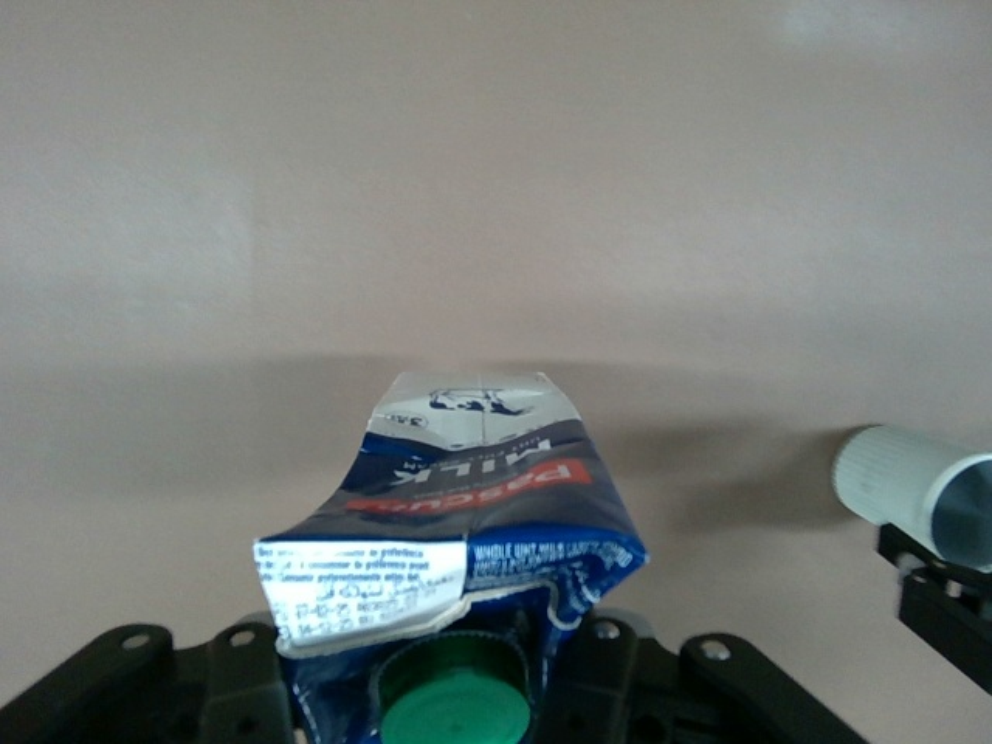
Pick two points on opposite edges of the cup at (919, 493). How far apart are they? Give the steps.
True size ≈ 6.9 cm
Endpoints: (907, 536), (935, 439)
Apparent size = √((935 - 907)² + (536 - 439)²) = 101 px
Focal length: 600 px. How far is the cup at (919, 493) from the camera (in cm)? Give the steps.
Depth = focal length · true size / apparent size = 600 · 6.9 / 101 = 41.0 cm
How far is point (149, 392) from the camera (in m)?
0.399
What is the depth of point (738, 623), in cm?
47.8
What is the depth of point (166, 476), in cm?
40.9
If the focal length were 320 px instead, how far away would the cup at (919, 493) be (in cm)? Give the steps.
Depth = focal length · true size / apparent size = 320 · 6.9 / 101 = 21.9 cm
